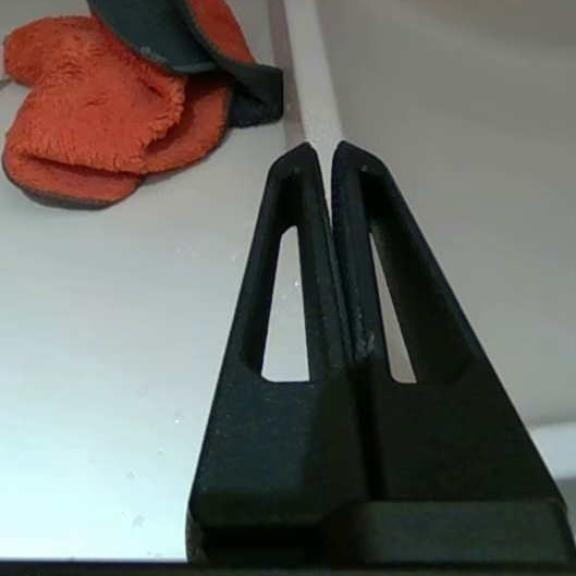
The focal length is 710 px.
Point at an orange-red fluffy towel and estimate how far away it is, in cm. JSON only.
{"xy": [123, 120], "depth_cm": 33.1}
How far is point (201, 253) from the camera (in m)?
0.318
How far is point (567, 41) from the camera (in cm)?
44.9
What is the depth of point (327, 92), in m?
0.292
